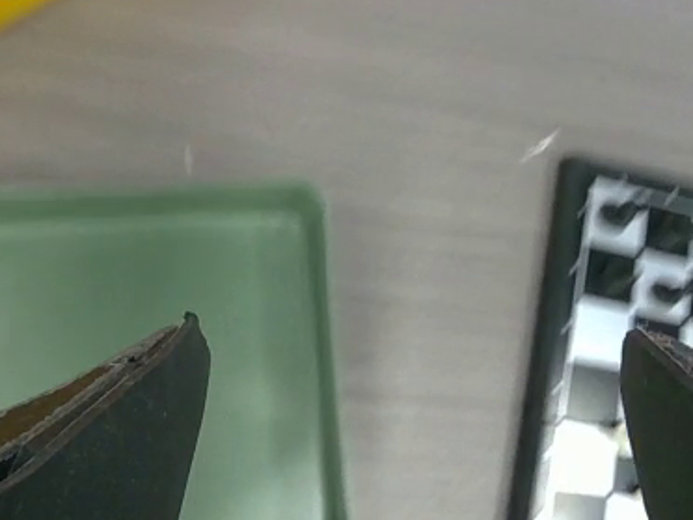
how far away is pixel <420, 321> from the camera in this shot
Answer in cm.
I'd estimate 37.3 centimetres.

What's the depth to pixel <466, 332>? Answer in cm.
Depth: 37.6 centimetres.

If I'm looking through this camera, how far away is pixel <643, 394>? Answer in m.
I'd say 0.130 metres.

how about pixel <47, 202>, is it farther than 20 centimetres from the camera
yes

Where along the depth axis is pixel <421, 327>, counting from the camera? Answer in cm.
About 37.3 centimetres from the camera.

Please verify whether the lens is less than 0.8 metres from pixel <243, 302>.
yes

